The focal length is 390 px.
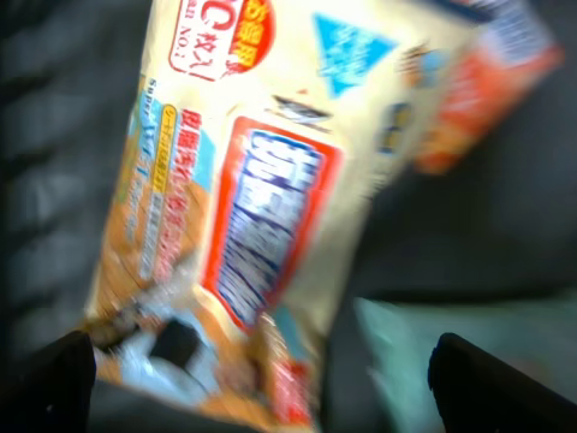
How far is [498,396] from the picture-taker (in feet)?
0.24

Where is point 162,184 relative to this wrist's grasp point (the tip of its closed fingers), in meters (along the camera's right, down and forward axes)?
(-0.041, -0.046, 0.055)

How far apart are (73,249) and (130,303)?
0.05 m

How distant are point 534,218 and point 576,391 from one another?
0.09 meters

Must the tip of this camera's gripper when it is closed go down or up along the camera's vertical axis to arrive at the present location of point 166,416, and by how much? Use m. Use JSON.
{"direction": "down", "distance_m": 0.066}

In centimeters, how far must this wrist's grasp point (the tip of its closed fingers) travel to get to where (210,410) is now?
10.6

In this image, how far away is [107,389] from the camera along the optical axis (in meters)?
0.19

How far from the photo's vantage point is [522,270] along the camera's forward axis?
0.733 ft

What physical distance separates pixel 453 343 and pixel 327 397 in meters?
0.14

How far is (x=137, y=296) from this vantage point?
16.3 centimetres

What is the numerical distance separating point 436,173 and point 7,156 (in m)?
0.21

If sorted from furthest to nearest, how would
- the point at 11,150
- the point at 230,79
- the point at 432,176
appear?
the point at 432,176 > the point at 11,150 > the point at 230,79

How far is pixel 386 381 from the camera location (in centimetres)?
19.7

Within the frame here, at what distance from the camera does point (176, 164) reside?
0.481ft

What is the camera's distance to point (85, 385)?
0.305 ft

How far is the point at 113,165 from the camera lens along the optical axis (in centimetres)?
18.8

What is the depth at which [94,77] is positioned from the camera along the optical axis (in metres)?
0.18

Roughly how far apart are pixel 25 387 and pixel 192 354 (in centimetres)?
10.3

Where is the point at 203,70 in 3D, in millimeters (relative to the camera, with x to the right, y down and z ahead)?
(-30, -52, 136)

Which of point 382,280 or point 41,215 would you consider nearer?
point 41,215

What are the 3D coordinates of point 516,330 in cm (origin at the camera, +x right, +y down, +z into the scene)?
(11.4, 5.7, 20.4)

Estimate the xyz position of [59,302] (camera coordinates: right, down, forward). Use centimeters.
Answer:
(-11.6, 4.4, 18.9)

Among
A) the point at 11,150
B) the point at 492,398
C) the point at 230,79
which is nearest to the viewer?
the point at 492,398

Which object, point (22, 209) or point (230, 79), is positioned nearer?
point (230, 79)

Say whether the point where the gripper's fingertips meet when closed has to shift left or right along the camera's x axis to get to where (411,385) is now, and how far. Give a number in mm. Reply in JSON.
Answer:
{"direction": "right", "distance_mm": 68}

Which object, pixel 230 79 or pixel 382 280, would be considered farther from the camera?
pixel 382 280

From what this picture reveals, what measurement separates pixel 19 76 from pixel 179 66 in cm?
9.6
